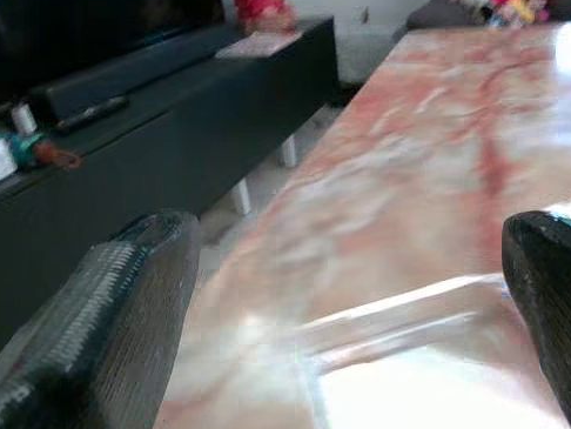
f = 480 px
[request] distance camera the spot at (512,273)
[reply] 96 mm
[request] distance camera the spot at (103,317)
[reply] 63 mm
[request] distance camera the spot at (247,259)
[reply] 296 mm
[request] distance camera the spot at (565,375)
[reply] 76 mm
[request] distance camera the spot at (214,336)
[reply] 244 mm
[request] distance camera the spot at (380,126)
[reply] 443 mm
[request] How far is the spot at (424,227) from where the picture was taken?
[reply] 294 mm
